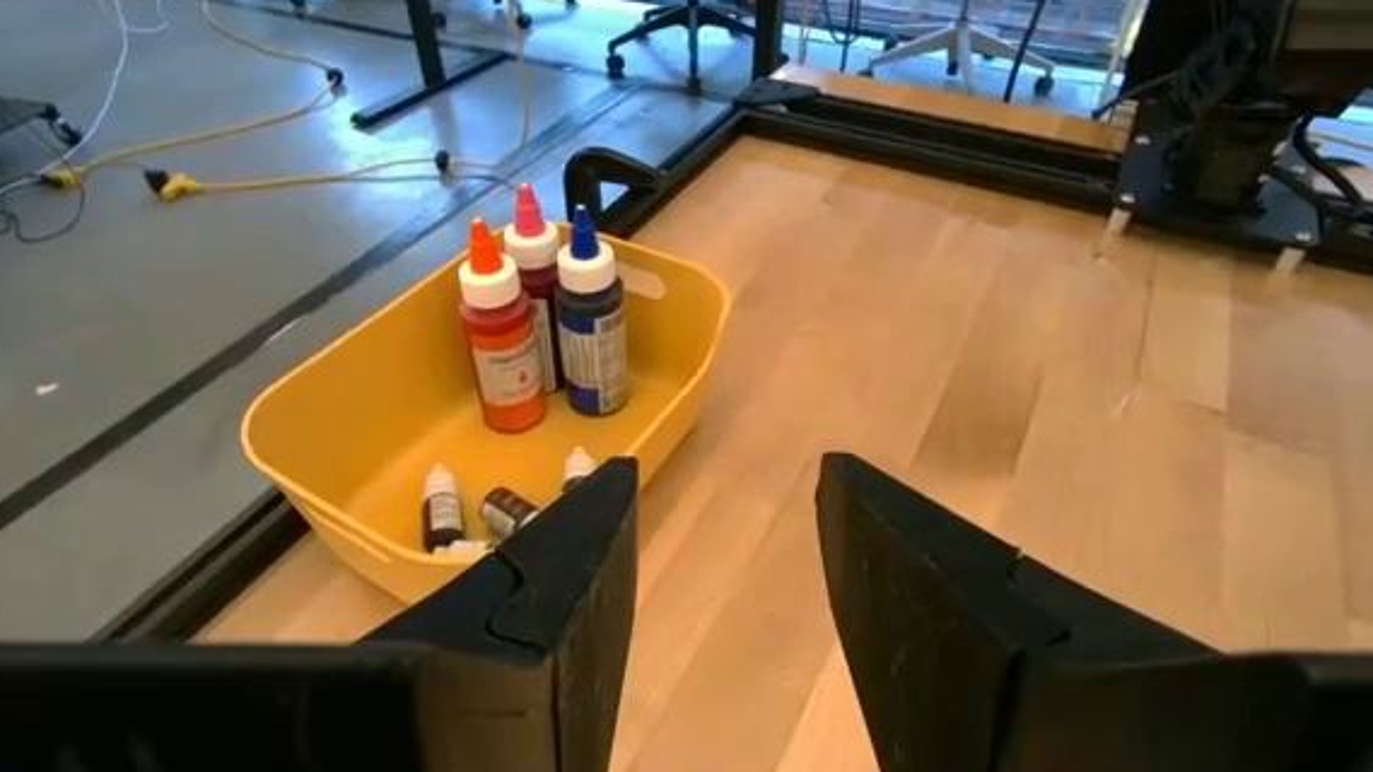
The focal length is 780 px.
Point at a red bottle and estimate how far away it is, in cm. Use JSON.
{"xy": [495, 302], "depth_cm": 37.1}
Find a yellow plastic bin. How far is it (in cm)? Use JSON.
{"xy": [365, 416], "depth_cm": 38.2}
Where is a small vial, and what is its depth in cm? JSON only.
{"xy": [500, 503], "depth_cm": 36.4}
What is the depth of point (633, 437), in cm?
41.6
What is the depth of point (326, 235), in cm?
222.8
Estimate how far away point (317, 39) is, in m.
3.488
